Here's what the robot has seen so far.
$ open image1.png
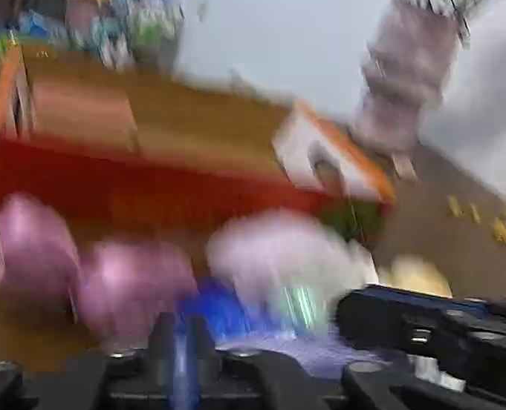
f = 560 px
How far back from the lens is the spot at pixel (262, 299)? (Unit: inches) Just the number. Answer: 13.6
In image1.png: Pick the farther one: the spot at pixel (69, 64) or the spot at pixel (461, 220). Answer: spot at pixel (461, 220)
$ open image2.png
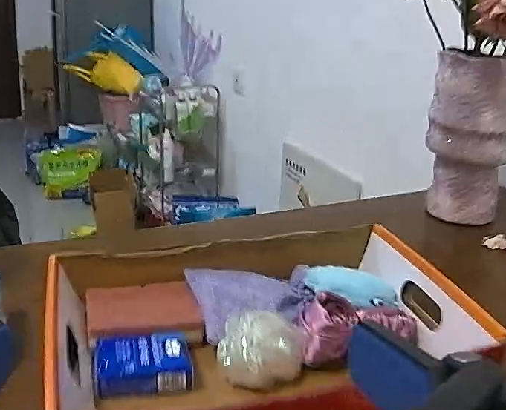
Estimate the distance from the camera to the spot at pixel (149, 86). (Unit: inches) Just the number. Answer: 93.4
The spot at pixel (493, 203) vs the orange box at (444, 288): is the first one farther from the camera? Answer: yes
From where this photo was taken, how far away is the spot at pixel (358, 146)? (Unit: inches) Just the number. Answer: 54.4
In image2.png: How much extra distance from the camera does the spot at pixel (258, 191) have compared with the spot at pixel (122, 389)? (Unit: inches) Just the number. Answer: 61.8
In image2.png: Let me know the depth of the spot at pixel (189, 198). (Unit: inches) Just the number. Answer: 87.4
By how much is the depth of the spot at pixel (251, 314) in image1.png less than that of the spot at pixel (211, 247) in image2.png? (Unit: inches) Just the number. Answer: 7.6
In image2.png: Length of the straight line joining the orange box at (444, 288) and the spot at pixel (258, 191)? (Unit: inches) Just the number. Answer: 60.0
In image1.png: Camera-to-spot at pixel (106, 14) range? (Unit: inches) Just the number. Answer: 91.6
